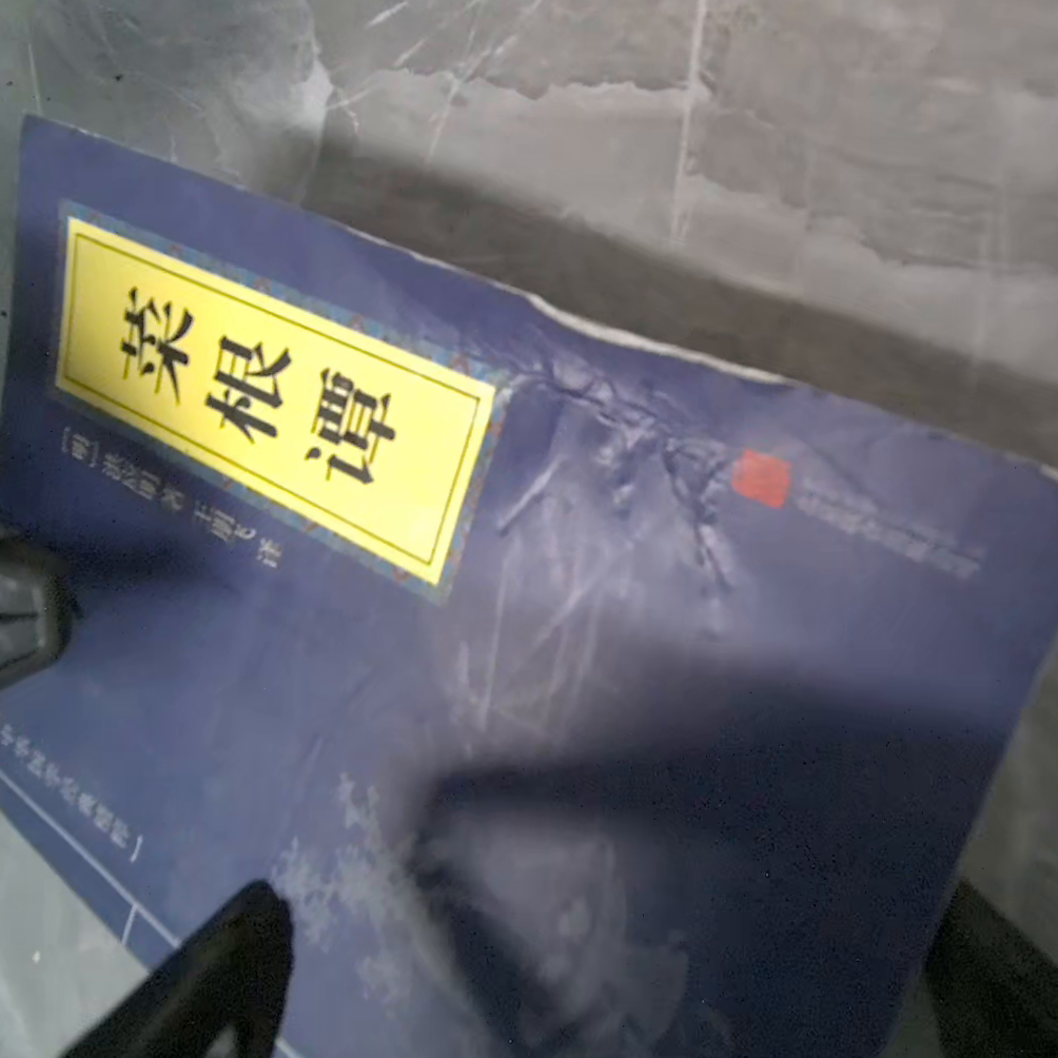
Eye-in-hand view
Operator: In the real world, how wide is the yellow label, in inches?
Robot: ~1.2 in
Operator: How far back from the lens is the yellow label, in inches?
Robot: ~4.5 in
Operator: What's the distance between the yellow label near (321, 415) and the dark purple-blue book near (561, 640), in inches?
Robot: ~2.0 in
